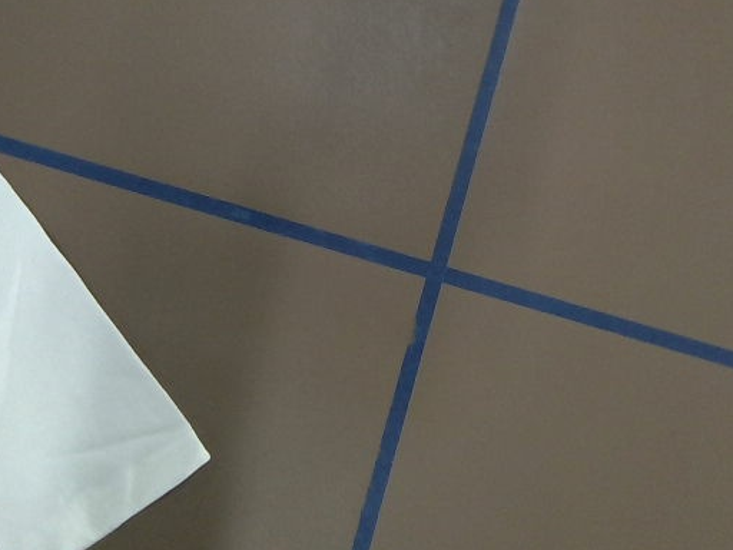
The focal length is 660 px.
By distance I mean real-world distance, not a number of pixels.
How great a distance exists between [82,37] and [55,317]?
166mm

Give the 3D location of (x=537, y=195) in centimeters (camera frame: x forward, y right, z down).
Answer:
(40.4, 10.3, -4.8)

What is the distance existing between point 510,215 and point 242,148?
16.5cm

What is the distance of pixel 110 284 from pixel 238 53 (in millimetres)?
156

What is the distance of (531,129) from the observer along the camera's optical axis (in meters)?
0.407

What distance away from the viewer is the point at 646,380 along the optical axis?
40.4 cm

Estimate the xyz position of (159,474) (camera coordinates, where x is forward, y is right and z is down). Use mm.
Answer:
(370, -117, 113)

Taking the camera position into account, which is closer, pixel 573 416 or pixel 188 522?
pixel 188 522

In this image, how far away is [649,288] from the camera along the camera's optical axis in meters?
0.407

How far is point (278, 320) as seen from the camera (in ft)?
1.259

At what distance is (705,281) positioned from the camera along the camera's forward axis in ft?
1.349

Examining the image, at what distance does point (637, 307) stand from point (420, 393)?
142 mm

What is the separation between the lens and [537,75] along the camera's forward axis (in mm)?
410

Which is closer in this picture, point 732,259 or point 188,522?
point 188,522

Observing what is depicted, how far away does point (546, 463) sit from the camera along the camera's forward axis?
39.4 cm

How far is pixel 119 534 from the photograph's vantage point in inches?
14.45

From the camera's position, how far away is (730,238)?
1.362 feet

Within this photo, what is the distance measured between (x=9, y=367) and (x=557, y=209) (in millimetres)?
332

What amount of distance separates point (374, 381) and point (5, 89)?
0.905ft

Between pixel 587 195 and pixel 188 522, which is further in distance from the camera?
pixel 587 195

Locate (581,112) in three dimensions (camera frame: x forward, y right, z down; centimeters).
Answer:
(41.1, 13.2, -10.0)
